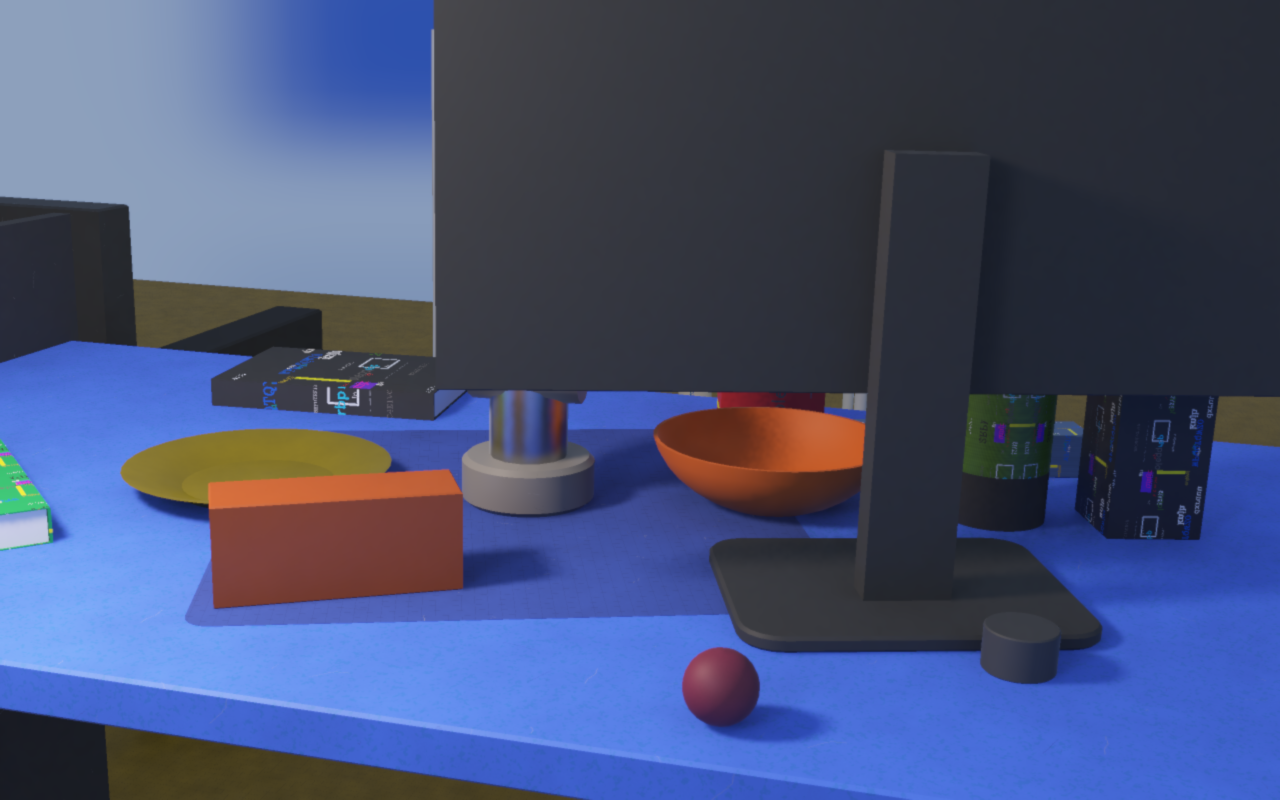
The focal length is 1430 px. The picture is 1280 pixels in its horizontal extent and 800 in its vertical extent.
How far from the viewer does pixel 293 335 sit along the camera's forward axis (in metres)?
2.48

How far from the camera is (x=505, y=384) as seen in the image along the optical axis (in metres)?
0.85

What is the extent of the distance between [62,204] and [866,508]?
2.10 metres

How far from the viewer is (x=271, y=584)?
862 millimetres

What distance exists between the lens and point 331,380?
4.317 feet

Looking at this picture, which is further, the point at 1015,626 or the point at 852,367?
the point at 852,367

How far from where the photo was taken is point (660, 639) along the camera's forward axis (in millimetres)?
834

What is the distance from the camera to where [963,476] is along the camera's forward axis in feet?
3.42

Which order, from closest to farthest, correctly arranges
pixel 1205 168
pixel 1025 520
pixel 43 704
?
1. pixel 43 704
2. pixel 1205 168
3. pixel 1025 520

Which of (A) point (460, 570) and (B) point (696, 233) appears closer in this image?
(B) point (696, 233)

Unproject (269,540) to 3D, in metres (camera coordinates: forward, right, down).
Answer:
(0.855, -0.221, 0.084)

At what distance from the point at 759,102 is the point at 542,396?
0.30 meters

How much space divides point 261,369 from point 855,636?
0.73 meters

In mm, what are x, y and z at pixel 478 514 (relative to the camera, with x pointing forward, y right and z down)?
(1040, -117, 83)

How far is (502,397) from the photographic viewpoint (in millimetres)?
1038

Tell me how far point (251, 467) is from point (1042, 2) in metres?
0.67

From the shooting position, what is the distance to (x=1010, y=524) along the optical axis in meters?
1.04
